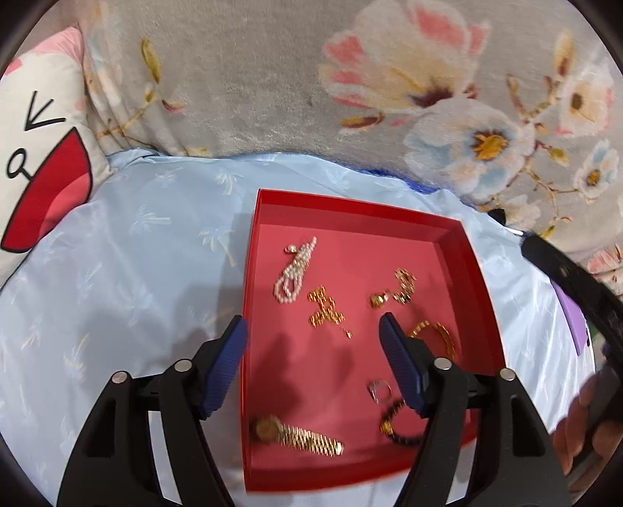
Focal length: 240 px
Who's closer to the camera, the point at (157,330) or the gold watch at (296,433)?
The gold watch at (296,433)

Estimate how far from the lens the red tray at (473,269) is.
228 millimeters

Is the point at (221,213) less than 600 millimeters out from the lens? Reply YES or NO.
YES

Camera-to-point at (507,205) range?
357 millimeters

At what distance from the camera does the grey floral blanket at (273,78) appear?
223 millimeters

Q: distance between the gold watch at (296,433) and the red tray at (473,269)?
244 millimeters

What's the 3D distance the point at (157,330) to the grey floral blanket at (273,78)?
289 millimeters

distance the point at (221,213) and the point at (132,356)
176 millimeters

